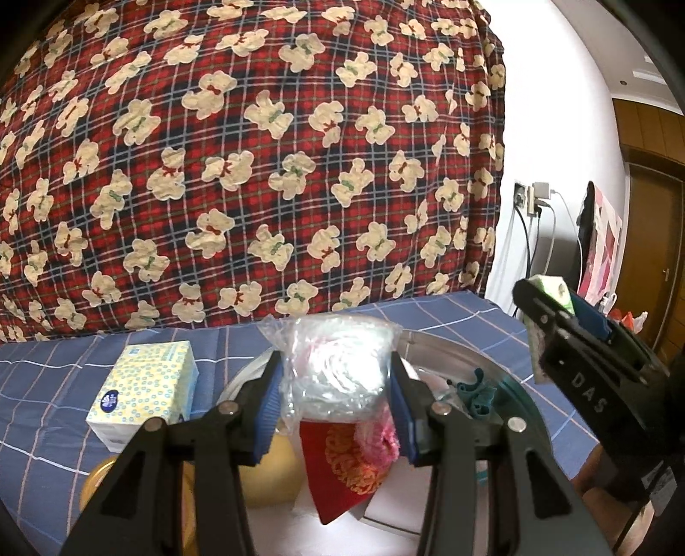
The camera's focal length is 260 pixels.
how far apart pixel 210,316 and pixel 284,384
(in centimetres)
35.1 centimetres

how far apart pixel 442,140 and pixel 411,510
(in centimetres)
55.3 centimetres

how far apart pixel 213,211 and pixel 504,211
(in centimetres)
68.7 centimetres

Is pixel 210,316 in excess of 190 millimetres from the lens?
yes

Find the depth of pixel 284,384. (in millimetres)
108 millimetres

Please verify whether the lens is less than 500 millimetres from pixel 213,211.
yes

